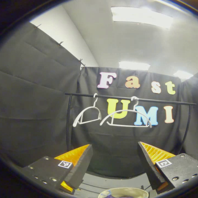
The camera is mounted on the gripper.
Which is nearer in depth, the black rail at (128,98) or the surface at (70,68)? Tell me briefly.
Should be the black rail at (128,98).
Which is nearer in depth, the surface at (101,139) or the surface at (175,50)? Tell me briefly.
Should be the surface at (101,139).
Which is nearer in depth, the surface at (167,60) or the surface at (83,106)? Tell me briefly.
Should be the surface at (83,106).
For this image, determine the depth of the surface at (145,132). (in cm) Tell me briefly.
97.7 cm, roughly.
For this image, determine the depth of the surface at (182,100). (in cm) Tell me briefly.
It's about 95.8 cm away.
